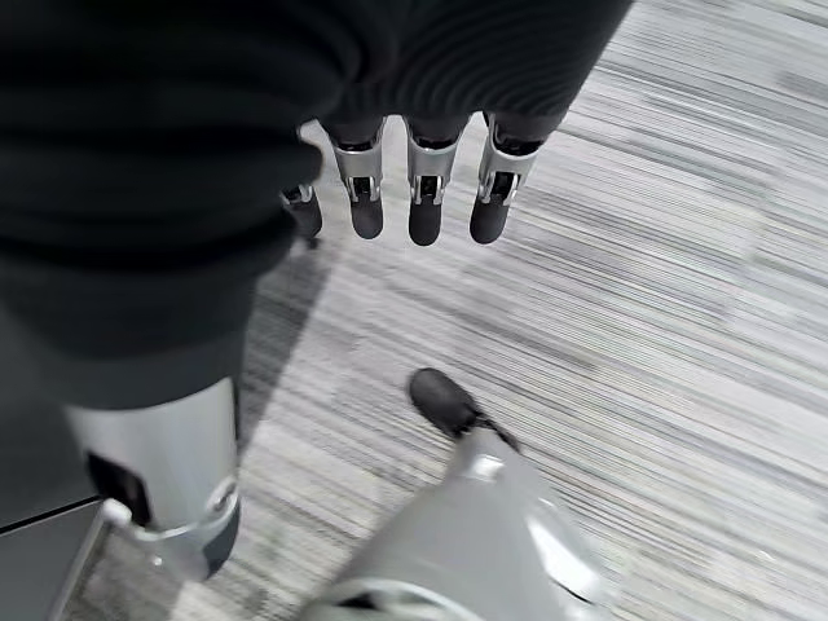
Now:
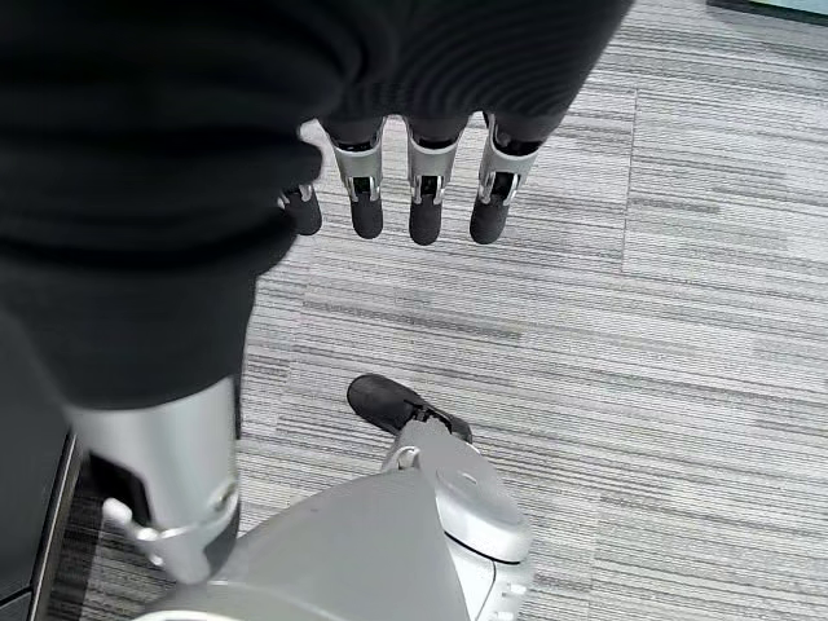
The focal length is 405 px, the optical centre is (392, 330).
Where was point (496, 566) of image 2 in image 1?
[574, 601]
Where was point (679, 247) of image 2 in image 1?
[785, 317]
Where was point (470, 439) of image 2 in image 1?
[519, 457]
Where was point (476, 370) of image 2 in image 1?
[540, 391]
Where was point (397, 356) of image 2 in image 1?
[465, 358]
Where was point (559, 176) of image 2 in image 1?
[675, 214]
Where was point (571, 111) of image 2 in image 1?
[703, 150]
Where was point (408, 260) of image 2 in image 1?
[496, 266]
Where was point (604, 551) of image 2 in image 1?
[628, 602]
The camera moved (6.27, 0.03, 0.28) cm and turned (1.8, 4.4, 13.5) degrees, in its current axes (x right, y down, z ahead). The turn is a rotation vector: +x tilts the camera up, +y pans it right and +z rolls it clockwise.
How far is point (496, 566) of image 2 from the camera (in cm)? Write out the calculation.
In image 1: (574, 601)
Lens distortion: small
Corrected for the turn = (574, 601) rotated by (-1.8, -4.4, -13.5) degrees = (599, 563)
Disparity in x = 599 − 496 = 103 px
Pixels from centre = 599 − 392 = 207 px
Depth = (focal length × move right − pixels from centre × move ahead) ÷ disparity = (405 × 6.27 − 207 × 0.28) ÷ 103 = (2539.35 − 57.96) ÷ 103 = 2481.39 ÷ 103 = 24.1 cm
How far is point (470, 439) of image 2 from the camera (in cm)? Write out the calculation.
In image 1: (519, 457)
Lens distortion: small
Corrected for the turn = (519, 457) rotated by (-1.8, -4.4, -13.5) degrees = (514, 439)
Disparity in x = 514 − 470 = 44 px
Pixels from centre = 514 − 392 = 122 px
Depth = (focal length × move right − pixels from centre × move ahead) ÷ disparity = (405 × 6.27 − 122 × 0.28) ÷ 44 = (2539.35 − 34.16) ÷ 44 = 2505.19 ÷ 44 = 56.9 cm
